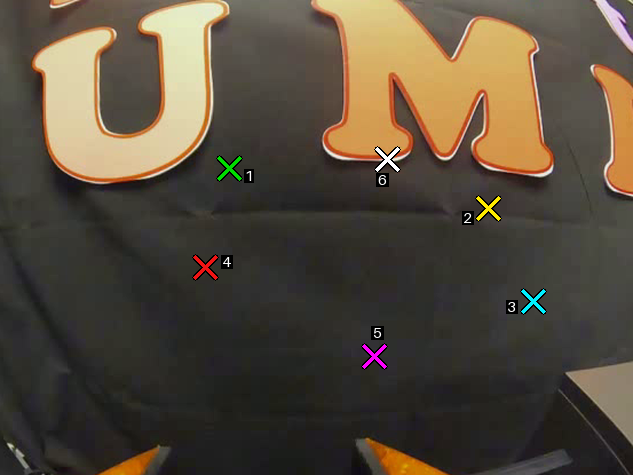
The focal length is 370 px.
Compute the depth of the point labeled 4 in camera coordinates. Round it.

50cm from the camera.

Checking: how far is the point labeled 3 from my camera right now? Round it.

54cm.

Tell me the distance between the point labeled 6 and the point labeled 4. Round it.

Looks like 30cm.

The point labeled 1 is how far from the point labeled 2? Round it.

It comes to 36cm.

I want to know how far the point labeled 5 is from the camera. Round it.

Roughly 53cm from the viewpoint.

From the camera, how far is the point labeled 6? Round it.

The depth is 48cm.

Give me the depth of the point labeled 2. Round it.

About 51cm.

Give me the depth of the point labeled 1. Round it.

I'd estimate 48cm.

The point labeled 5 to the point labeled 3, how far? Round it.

My estimate is 29cm.

